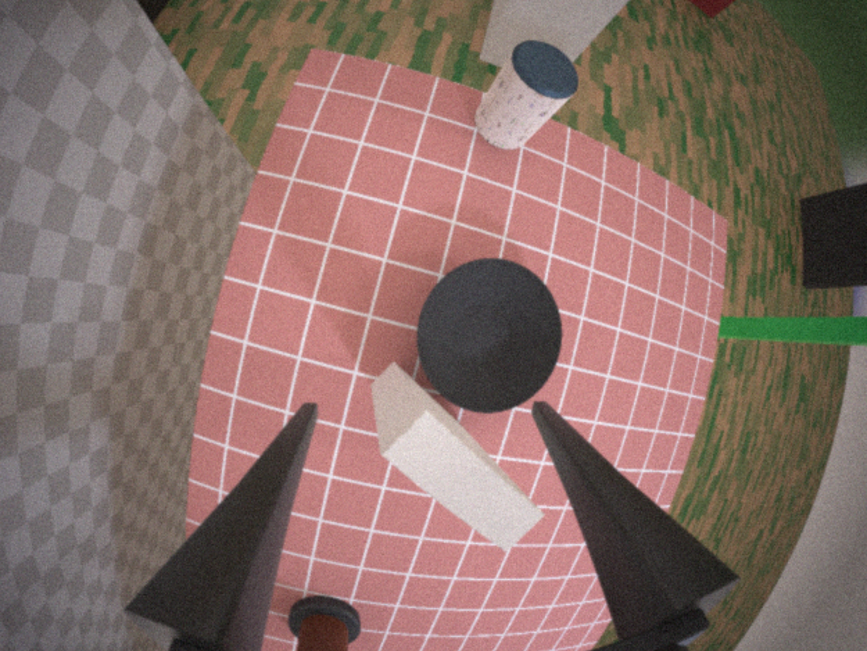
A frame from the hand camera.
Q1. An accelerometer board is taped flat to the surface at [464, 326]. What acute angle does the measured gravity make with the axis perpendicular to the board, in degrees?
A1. 0 degrees

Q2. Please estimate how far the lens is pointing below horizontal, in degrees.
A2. 79 degrees

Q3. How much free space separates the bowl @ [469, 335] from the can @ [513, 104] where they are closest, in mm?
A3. 132 millimeters

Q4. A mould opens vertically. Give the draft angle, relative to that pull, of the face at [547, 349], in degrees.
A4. 41 degrees

